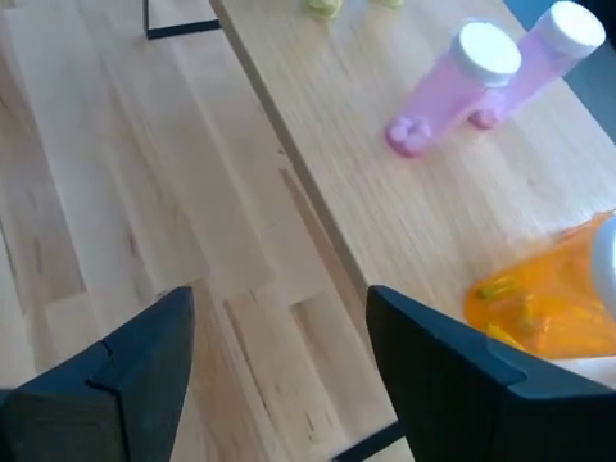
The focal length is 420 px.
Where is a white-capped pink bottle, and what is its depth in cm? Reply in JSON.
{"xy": [478, 64], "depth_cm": 15.4}
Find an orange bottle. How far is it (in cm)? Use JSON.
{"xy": [561, 306], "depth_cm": 15.2}
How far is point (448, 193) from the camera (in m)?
0.207
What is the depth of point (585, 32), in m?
0.176
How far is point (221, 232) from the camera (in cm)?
33.3
